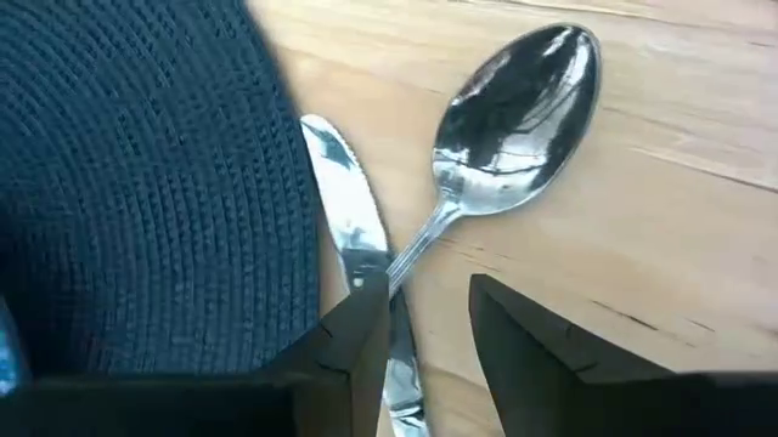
| the knife at 355,223 L/R of the gripper | Left. |
| the knife at 355,223 depth from viewpoint | 5.5 inches. |
| lateral correction for the spoon at 514,123 | Right. |
| the spoon at 514,123 depth along approach from the gripper tips | 0.9 inches. |
| Camera frame vertical offset sign from the gripper axis for the spoon at 514,123 | Up. |
